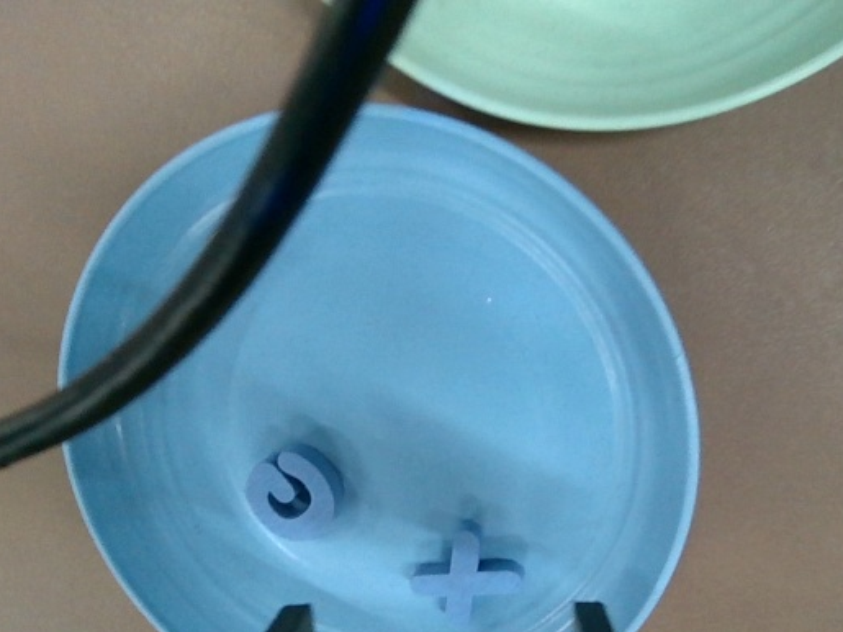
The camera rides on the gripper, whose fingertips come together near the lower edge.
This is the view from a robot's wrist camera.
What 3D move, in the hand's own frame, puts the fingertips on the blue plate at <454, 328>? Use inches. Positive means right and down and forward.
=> (0.1, -3.0, 2.0)
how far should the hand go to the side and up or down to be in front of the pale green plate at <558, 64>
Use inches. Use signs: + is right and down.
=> (1.3, -5.9)
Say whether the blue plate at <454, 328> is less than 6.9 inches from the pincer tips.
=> yes
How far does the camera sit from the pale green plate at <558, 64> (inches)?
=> 7.0
